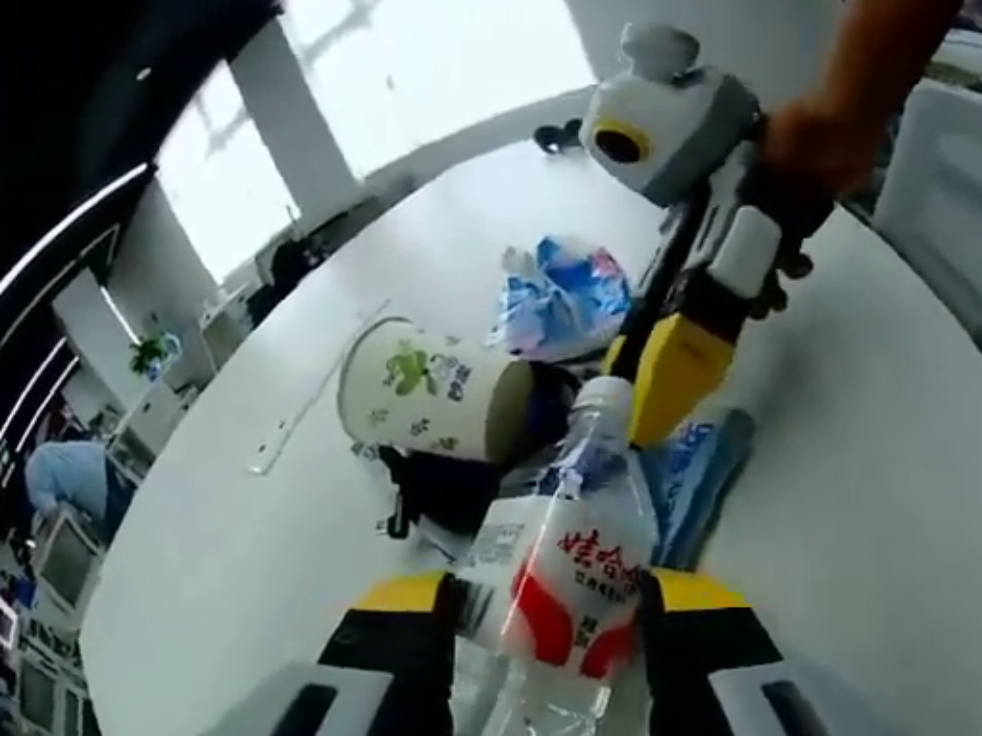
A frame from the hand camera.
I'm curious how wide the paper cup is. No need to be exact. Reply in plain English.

In reality, the paper cup is 0.05 metres wide.

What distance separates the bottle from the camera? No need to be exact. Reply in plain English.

The bottle has a depth from the camera of 0.11 metres.

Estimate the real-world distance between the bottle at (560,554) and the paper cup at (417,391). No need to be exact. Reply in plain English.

As the crow flies, the bottle at (560,554) to the paper cup at (417,391) is 0.10 metres.

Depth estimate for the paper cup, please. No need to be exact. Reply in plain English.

The paper cup sits 0.17 metres from the camera.

